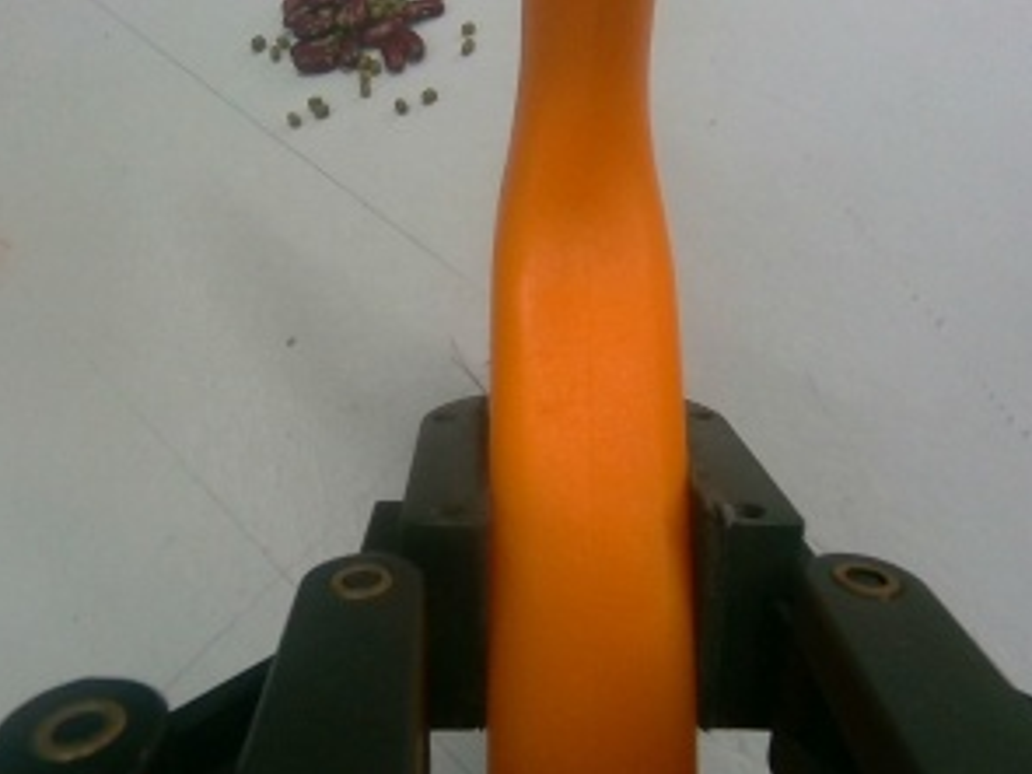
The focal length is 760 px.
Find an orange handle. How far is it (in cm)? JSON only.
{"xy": [589, 565], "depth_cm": 8.2}
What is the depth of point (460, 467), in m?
0.089
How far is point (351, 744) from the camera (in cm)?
5.2
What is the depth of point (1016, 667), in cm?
16.6
